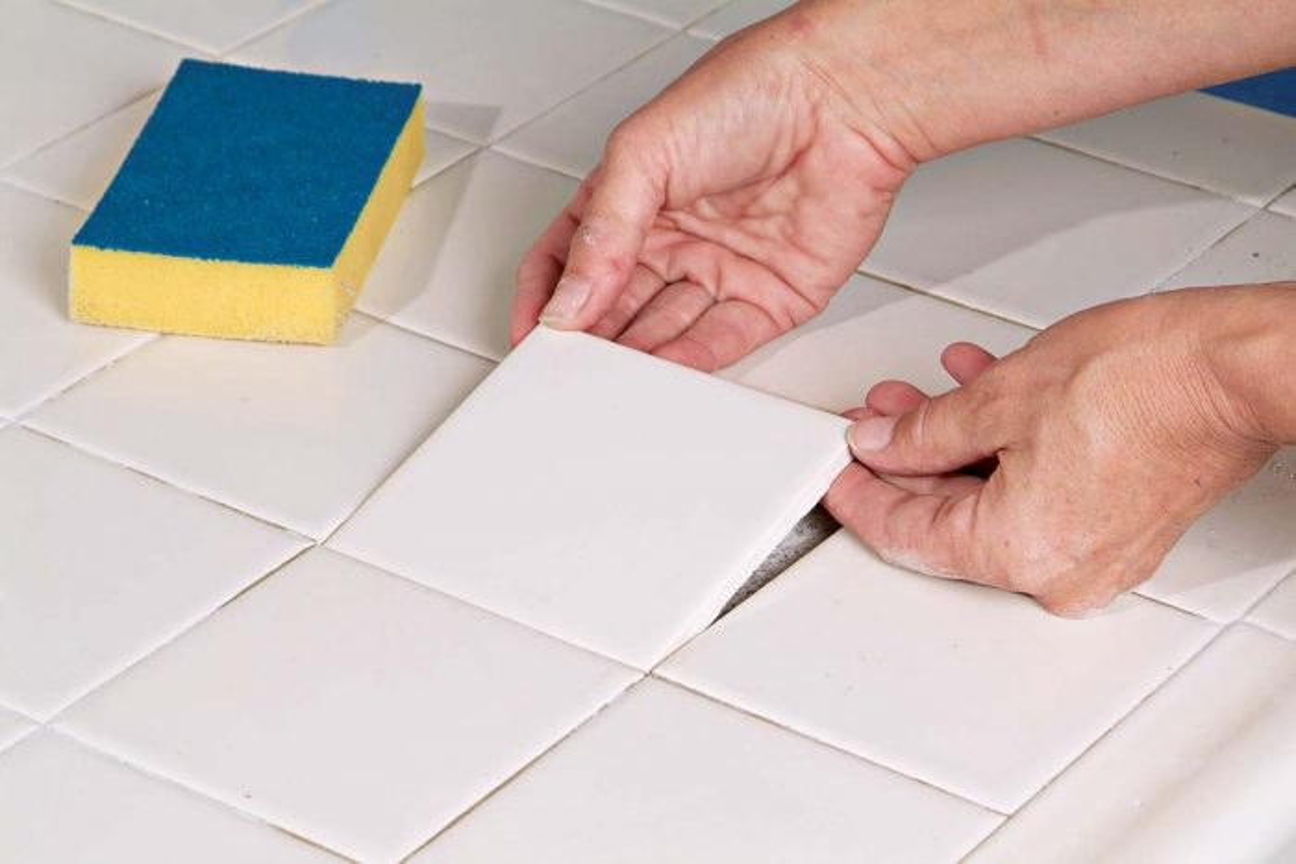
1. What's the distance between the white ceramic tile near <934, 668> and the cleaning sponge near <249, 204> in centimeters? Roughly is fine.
approx. 26 cm
